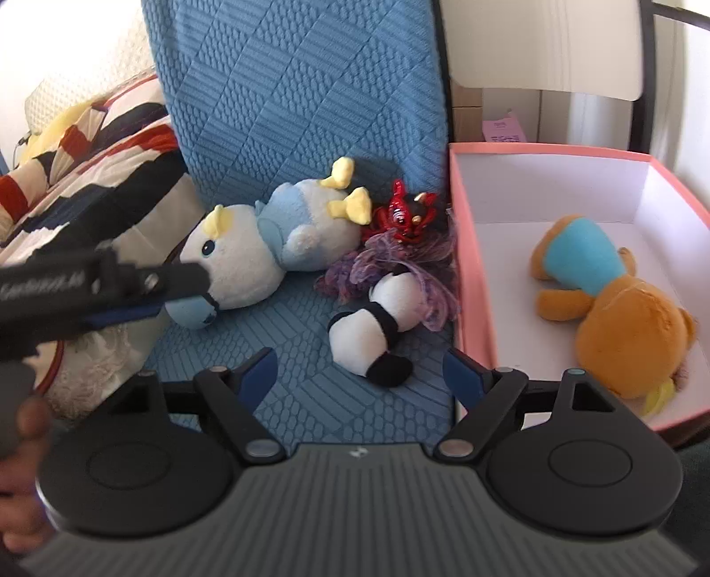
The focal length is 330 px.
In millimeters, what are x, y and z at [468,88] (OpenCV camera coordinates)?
(131, -231, 341)

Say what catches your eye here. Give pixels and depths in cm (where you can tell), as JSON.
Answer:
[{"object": "small pink carton", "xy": [504, 129], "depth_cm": 97.6}, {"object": "pale blue-and-white plush horse", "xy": [266, 240], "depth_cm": 35.9}, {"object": "black-and-white panda plush", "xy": [377, 329], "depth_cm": 28.2}, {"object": "pink box", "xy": [466, 275]}, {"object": "blue shirt", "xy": [584, 255], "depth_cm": 25.8}, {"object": "blue quilted seat", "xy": [275, 337], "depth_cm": 35.0}]

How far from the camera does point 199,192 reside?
44.0 centimetres

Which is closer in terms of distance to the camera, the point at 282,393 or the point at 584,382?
the point at 584,382

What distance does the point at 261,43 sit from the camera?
0.972ft

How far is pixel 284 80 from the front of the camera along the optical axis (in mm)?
326

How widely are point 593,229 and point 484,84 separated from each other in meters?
0.208

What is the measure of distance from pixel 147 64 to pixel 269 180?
105.3 cm

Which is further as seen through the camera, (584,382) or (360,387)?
(360,387)

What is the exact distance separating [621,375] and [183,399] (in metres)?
0.282

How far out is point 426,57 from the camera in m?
0.275

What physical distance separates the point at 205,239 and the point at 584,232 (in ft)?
1.297

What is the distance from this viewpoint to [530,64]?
0.977 ft

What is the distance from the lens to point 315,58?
0.998 ft

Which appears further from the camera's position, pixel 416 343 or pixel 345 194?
pixel 345 194

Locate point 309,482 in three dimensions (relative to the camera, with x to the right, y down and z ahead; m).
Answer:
(-0.009, 0.035, 0.049)

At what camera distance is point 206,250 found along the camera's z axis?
0.342 metres

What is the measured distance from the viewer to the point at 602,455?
0.046 metres
